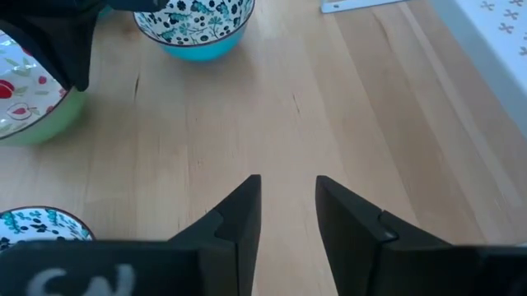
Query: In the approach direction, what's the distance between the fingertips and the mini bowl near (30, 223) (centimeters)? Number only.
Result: 5.8
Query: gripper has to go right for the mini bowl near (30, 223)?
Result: No
